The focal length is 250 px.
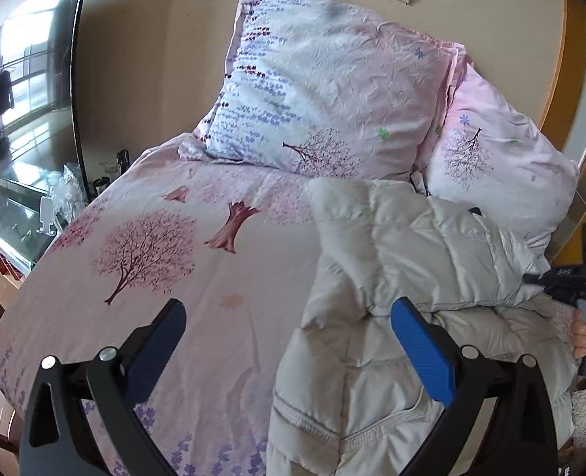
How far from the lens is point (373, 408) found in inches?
5.82

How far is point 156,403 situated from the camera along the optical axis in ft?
0.473

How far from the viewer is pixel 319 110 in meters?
0.388

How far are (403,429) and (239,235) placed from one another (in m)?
0.278

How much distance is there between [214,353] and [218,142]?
1.201ft

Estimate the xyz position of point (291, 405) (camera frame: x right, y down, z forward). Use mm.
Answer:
(0, 118, 146)

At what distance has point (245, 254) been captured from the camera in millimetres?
291

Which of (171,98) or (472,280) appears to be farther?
(171,98)

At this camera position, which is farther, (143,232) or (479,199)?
(479,199)

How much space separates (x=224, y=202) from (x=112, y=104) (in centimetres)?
56.2

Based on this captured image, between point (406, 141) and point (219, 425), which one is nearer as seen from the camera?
point (219, 425)

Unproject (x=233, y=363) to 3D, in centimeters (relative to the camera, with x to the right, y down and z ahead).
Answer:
(-5.1, 11.0, 19.2)

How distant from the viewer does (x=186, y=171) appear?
39.5cm

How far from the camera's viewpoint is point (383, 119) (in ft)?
1.313

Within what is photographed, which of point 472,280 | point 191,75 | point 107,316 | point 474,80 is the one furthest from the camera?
point 191,75

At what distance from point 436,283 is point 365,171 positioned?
0.862 feet

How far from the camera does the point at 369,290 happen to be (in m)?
0.225

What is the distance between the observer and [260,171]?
0.443m

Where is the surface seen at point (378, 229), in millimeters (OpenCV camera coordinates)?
(100, -9, 276)

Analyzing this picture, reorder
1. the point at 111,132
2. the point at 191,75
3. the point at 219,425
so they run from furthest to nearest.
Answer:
the point at 111,132 → the point at 191,75 → the point at 219,425

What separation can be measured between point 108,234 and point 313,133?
14.05 inches

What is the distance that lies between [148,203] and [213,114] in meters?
0.237

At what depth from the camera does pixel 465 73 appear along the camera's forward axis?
0.347 meters
